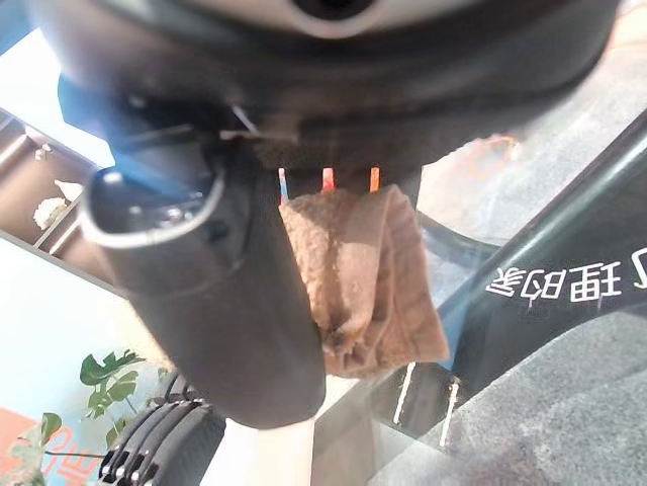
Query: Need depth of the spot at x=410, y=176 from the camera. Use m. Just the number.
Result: 0.096
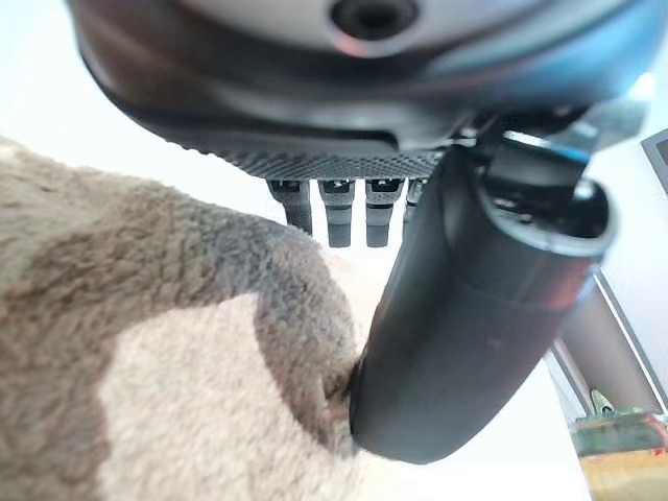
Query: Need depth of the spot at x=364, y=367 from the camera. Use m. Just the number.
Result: 0.088
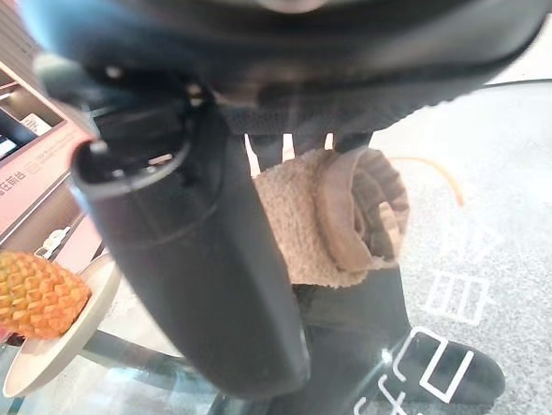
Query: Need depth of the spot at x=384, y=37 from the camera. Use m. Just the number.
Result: 0.042
